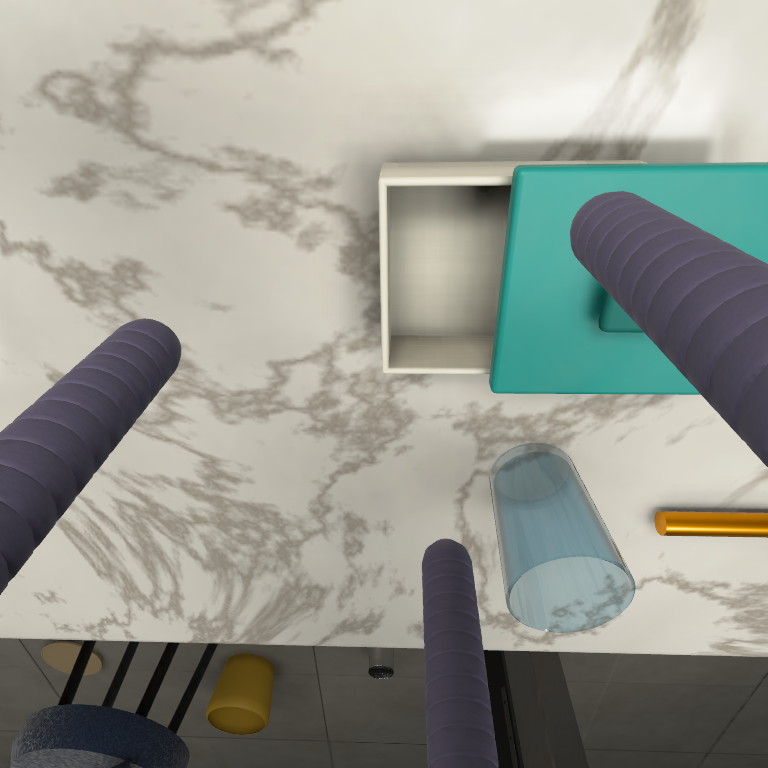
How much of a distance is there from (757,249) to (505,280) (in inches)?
4.22

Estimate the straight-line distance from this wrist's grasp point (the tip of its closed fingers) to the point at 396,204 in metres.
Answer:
0.15

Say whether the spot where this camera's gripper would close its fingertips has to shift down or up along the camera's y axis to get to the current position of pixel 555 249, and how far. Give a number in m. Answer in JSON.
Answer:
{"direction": "up", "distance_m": 0.061}

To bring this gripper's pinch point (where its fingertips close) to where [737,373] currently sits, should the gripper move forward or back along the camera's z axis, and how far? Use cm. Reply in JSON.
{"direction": "back", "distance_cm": 8.8}

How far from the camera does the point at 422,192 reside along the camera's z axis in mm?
255

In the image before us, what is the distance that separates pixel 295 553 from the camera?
16.37 inches

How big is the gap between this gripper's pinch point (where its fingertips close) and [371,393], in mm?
188

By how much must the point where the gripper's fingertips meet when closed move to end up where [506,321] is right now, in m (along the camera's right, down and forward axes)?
(0.055, -0.032, 0.095)

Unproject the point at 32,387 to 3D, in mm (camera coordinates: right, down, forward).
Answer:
(-238, 2, 335)

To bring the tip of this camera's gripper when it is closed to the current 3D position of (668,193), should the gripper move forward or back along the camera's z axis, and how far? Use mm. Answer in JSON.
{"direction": "forward", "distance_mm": 62}

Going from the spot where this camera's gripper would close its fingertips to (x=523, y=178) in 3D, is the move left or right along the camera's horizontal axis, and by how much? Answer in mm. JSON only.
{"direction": "right", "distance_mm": 54}

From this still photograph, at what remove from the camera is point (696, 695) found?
223.3 cm

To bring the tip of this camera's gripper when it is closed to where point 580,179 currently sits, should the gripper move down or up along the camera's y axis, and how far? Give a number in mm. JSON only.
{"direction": "up", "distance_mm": 85}

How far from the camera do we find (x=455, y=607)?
145 mm

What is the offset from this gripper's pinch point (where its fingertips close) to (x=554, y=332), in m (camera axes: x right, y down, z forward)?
(0.079, -0.027, 0.097)

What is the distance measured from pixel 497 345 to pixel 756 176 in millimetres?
122

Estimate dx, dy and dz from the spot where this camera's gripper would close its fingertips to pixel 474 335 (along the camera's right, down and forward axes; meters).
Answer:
(0.051, -0.031, 0.157)

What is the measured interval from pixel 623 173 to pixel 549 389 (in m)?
0.10

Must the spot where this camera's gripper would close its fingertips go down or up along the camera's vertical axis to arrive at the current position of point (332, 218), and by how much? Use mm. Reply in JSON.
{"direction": "up", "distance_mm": 92}

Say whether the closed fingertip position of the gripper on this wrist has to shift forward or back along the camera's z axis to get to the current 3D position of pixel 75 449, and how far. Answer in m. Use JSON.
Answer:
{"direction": "back", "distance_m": 0.052}
